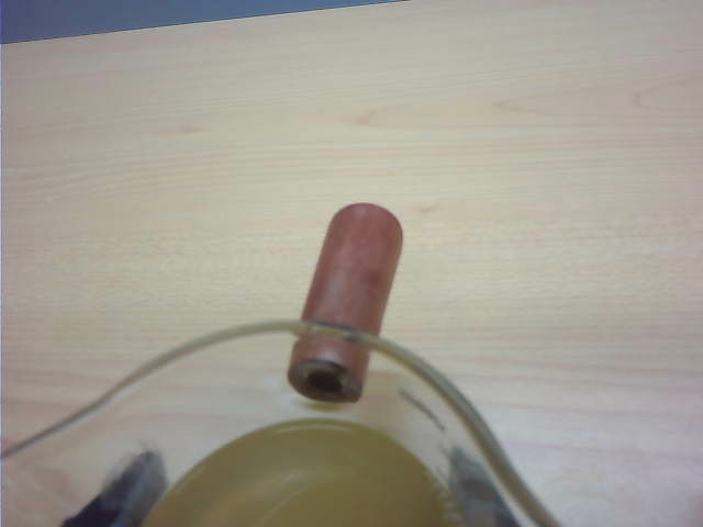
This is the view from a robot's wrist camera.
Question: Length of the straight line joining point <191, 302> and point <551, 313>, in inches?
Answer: About 4.5 inches, straight-line.

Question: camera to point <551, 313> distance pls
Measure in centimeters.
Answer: That's 14.5 centimeters.

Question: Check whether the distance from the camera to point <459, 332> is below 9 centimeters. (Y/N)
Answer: N

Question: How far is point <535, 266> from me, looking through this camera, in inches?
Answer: Close to 6.3 inches.

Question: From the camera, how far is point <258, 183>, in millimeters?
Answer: 216 millimeters, roughly.

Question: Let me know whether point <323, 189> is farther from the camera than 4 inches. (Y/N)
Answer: Y

